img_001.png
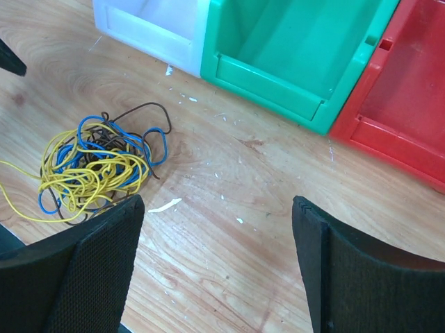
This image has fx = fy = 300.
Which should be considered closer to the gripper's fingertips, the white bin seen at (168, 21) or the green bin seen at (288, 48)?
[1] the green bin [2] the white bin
[1]
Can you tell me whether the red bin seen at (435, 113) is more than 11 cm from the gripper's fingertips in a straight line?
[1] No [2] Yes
[2]
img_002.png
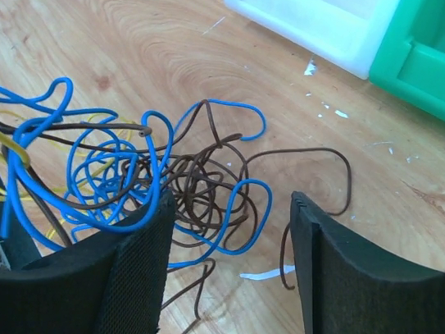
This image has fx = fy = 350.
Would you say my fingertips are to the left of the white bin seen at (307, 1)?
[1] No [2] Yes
[2]
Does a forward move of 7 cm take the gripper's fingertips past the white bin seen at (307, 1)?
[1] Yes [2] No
[2]
